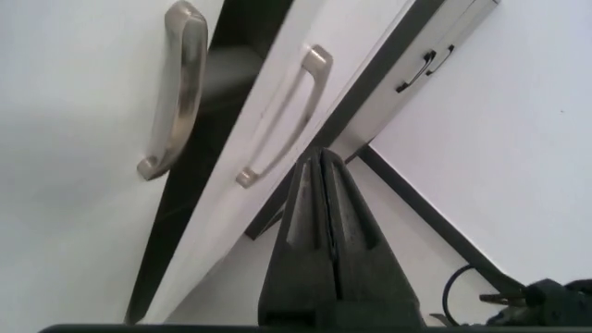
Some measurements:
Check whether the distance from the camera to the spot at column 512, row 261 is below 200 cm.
yes
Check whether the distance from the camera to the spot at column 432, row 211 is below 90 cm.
no
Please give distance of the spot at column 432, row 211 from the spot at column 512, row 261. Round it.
Just about 31 cm.
